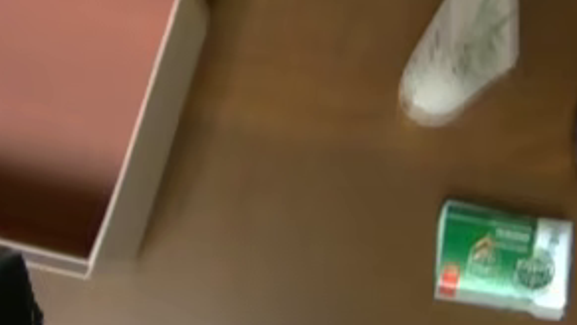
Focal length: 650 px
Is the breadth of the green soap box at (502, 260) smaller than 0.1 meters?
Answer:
Yes
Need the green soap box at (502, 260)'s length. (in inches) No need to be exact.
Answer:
Maybe 3 inches.
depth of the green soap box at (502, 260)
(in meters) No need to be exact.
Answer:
Estimated at 0.42 meters.
